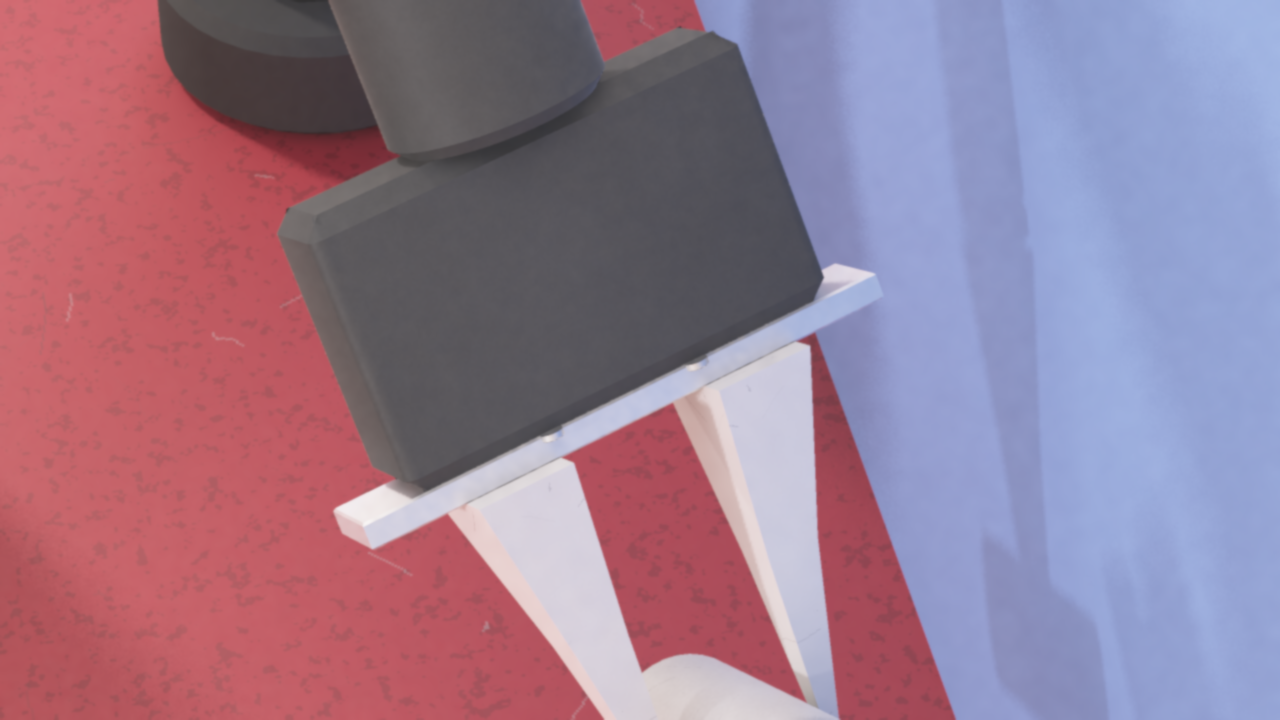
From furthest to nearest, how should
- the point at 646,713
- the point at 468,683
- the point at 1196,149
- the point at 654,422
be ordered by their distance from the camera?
the point at 654,422
the point at 468,683
the point at 646,713
the point at 1196,149

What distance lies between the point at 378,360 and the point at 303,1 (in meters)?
0.362

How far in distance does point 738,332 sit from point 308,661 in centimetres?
22.2

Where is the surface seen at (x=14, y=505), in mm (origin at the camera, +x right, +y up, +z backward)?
(-160, -37, -1070)

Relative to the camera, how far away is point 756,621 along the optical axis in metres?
1.042

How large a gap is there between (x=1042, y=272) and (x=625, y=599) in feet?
0.677

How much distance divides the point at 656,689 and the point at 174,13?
1.146 ft

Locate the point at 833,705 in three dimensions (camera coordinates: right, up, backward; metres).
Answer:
(0.041, -0.073, -0.878)

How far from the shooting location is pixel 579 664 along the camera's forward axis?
852 mm

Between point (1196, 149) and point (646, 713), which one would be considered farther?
point (646, 713)

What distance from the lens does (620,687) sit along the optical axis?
2.807 ft

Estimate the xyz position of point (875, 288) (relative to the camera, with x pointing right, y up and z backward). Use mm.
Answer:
(49, 15, -862)

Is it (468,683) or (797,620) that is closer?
(797,620)

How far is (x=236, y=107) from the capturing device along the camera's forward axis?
117.3cm

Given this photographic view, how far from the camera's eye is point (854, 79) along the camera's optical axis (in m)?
1.029

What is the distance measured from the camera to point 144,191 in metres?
1.160

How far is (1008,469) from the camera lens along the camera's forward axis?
36.69 inches

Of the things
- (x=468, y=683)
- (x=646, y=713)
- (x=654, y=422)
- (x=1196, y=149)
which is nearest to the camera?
(x=1196, y=149)

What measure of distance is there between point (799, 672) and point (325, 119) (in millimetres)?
342

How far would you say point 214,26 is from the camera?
1160 mm

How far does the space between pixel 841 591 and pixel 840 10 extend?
14.5 centimetres

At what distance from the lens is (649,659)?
3.389 ft

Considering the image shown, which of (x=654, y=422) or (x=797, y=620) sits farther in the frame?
(x=654, y=422)
